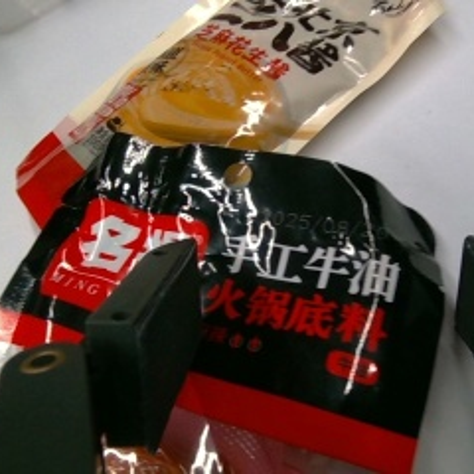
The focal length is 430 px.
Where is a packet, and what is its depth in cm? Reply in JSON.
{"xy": [257, 66], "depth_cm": 14.4}
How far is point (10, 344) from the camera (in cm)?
11.1
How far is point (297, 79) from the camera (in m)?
0.140
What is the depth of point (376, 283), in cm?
9.6
